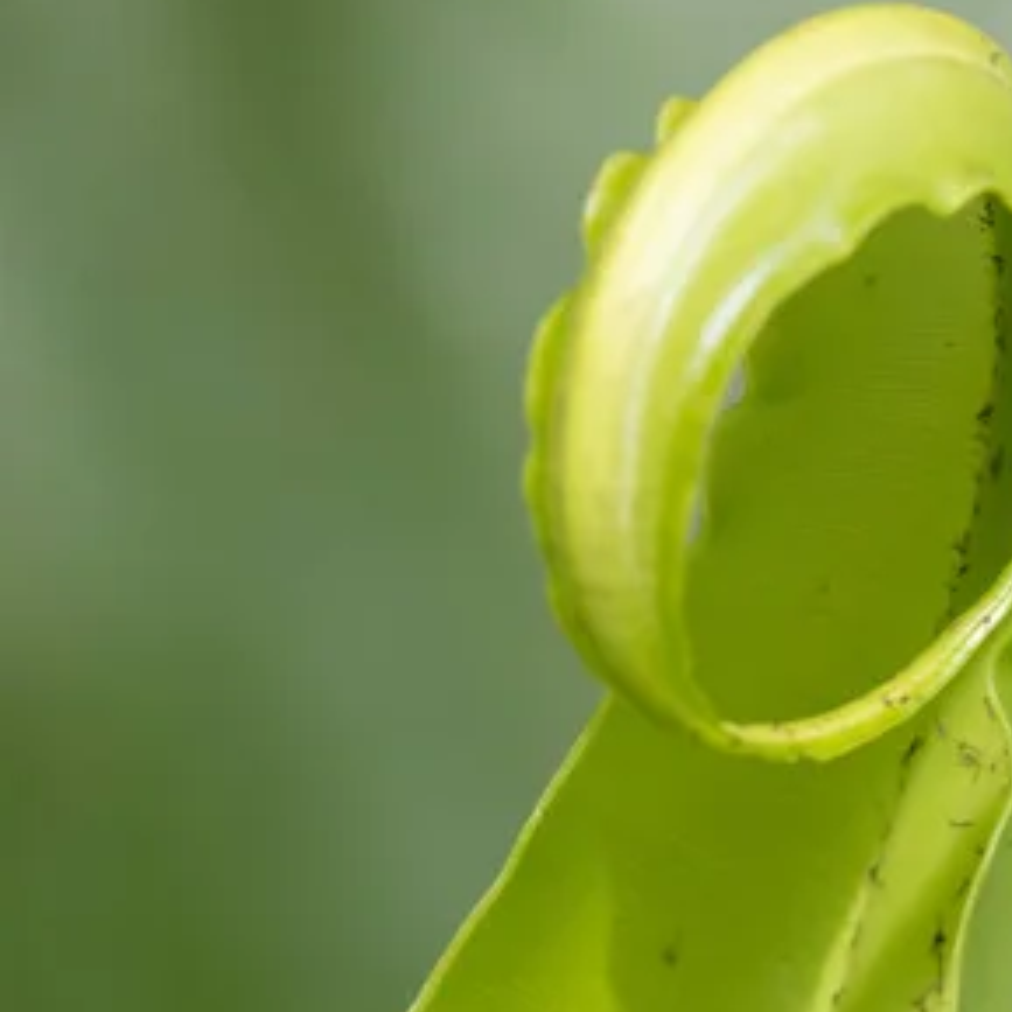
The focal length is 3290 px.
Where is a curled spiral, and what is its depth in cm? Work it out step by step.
Location: (723, 295)
Edge pixels: (625, 688), (933, 15)
Size in the image = √((933 − 625)² + (688 − 15)²) = 740 px
Real size ≈ 4.0 cm
Depth = focal length × real size ÷ size in the image = 3290 × 4.0 ÷ 740 = 17.8 cm
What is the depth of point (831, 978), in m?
0.21
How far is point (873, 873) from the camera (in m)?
0.21
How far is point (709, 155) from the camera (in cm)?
17.7
